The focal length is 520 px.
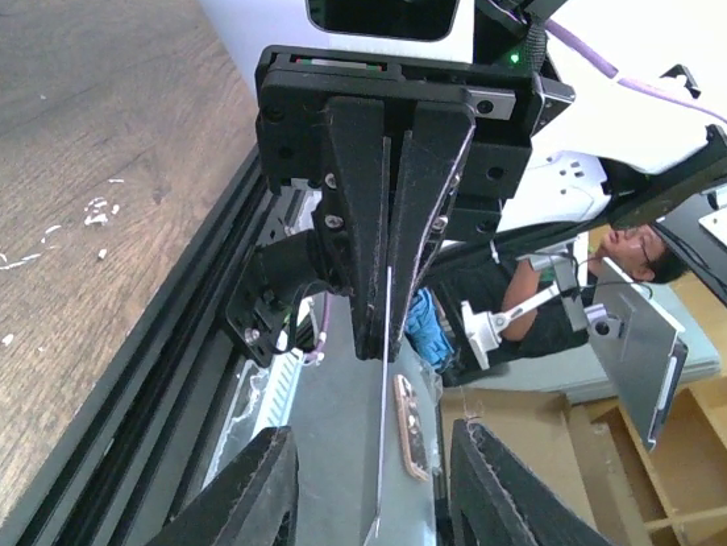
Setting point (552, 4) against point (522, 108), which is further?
point (552, 4)

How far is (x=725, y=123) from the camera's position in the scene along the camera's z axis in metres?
0.389

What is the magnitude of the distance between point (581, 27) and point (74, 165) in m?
0.612

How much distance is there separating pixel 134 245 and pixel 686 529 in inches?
136.18

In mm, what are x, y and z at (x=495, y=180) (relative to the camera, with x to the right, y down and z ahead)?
(52, -37, 203)

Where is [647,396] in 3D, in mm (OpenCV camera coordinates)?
(416, 180, 745)

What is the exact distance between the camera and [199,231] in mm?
456

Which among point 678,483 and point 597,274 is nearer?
point 597,274

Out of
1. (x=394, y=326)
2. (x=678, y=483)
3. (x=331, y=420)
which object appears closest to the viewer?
(x=394, y=326)

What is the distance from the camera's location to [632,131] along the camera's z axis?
1.185ft

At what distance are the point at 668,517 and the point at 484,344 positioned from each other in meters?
2.307

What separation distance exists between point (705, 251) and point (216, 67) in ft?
2.386

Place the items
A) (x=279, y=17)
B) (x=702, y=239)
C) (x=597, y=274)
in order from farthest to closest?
(x=597, y=274), (x=702, y=239), (x=279, y=17)

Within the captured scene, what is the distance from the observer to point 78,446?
0.278m

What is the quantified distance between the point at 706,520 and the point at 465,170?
346.4cm

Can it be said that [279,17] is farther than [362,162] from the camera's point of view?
Yes

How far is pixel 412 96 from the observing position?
0.540 feet

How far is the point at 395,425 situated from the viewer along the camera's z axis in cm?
72.8

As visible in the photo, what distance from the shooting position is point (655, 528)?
2862mm

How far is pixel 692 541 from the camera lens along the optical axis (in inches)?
110.78

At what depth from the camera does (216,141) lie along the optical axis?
1.774 ft

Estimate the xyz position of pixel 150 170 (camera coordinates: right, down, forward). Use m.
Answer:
(-0.173, -0.083, 0.420)

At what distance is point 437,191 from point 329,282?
0.327 meters
